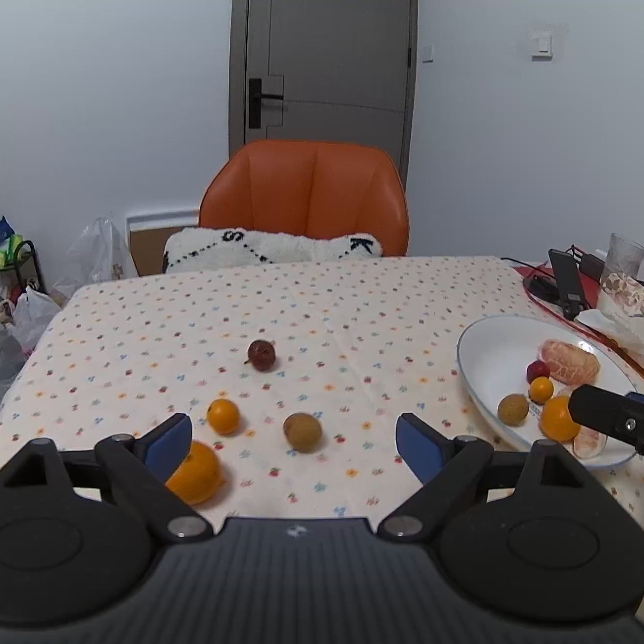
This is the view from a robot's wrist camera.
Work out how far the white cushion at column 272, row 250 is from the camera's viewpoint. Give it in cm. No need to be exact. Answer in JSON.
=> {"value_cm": 74}
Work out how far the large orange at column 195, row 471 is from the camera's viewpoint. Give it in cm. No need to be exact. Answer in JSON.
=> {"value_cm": 19}
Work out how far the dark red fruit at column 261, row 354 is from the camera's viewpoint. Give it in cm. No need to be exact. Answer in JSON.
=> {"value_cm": 31}
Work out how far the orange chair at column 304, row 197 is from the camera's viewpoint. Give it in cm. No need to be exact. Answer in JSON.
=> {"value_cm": 81}
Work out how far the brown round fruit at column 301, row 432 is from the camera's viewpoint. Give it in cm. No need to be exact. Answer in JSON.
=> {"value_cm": 24}
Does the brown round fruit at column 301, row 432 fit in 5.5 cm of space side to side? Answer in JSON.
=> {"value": true}
